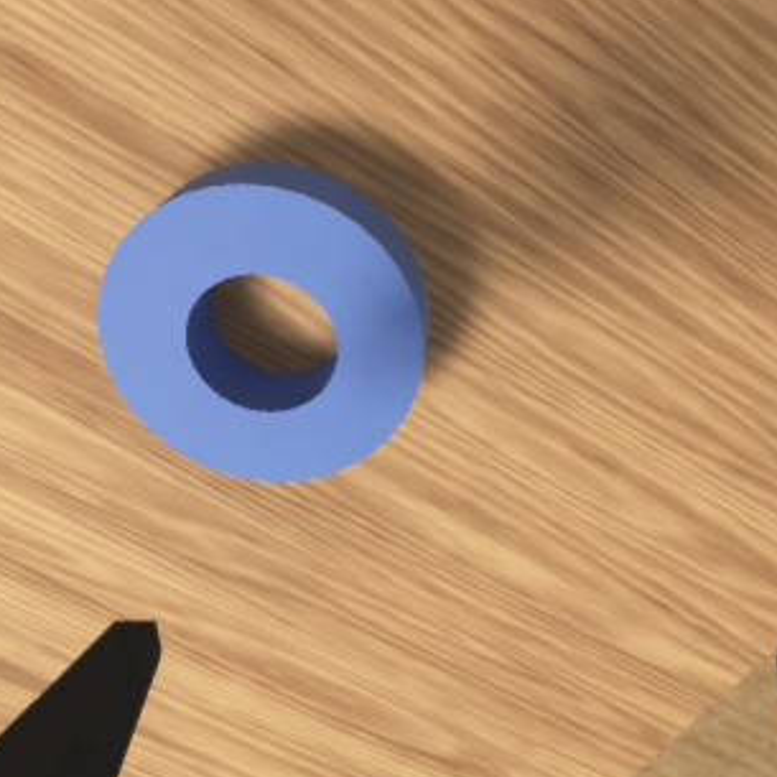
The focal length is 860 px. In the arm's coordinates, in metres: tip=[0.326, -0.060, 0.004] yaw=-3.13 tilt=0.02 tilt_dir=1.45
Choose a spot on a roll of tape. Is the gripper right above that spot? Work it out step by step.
Roll of tape: pixel (240, 396)
Going straight down, the gripper lands at: (473, 421)
Error right in the image ≈ -0.052 m
Error up in the image ≈ 0.014 m
Image right, in the arm's axes = (cos(yaw), sin(yaw)) = (cos(-3.13), sin(-3.13)) = (-1.000, -0.012)
Image up, in the arm's axes = (-sin(yaw), cos(yaw)) = (0.012, -1.000)
Move = error right × image right + error up × image up = -0.052 × (-1.000, -0.012) + 0.014 × (0.012, -1.000) = (0.052, -0.013) m
Goal = tip + move = (0.326, -0.060) + (0.052, -0.013) = (0.378, -0.073) m
Distance to move = √(0.052² + (-0.013)²) = 0.054 m
Lined up (within 0.02 m)? 0.054 ≥ 0.02, so no
